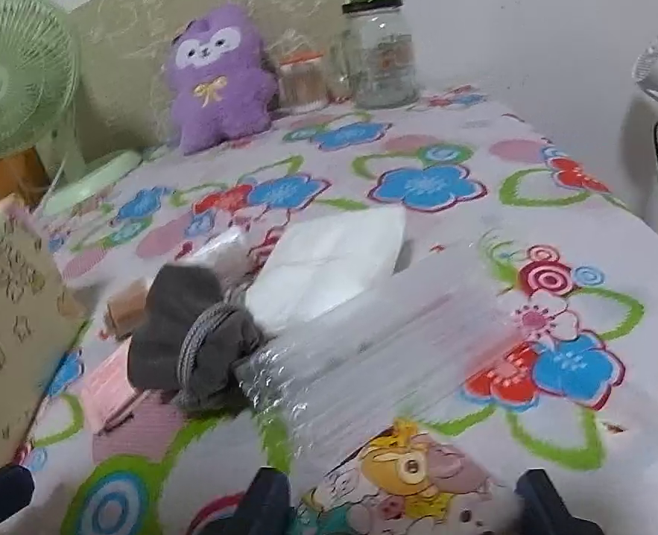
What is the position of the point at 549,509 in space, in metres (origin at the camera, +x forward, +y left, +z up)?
(0.080, -0.047, -0.051)

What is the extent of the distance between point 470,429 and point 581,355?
5.9 cm

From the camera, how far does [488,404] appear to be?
15.4cm

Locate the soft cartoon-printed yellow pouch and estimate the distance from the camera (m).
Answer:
(405, 521), 0.096 m

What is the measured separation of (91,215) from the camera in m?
0.493

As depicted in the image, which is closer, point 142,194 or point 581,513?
point 581,513

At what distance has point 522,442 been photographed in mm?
137

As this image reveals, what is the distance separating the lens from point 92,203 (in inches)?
21.38

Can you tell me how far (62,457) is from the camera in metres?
0.181

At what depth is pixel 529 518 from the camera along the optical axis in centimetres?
8.6

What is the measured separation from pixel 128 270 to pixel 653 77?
67.1cm

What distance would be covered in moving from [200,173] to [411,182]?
25.8cm

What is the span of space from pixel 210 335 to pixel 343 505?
83 mm

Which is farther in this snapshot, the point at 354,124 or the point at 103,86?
the point at 103,86

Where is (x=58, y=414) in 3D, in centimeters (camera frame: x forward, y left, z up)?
(20.8, 14.9, -6.9)

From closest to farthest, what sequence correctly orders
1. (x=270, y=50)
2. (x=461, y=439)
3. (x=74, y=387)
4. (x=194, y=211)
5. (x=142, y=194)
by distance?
1. (x=461, y=439)
2. (x=74, y=387)
3. (x=194, y=211)
4. (x=142, y=194)
5. (x=270, y=50)

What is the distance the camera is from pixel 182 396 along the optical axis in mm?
169

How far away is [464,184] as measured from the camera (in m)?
0.316
